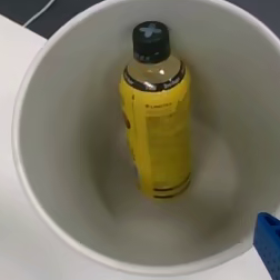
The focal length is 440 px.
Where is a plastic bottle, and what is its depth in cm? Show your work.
Position in the image: (152, 124)
Edge pixels: (123, 110), (190, 109)
Span in pixels = √((190 − 123)² + (110 − 109)²) = 67 px
Physical span ≈ 6.1 cm
Depth = focal length × physical span / span in pixels = 440 × 6.1 / 67 = 40.1 cm
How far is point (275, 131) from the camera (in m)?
0.334
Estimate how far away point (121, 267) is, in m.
0.274
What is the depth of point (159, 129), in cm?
39.2
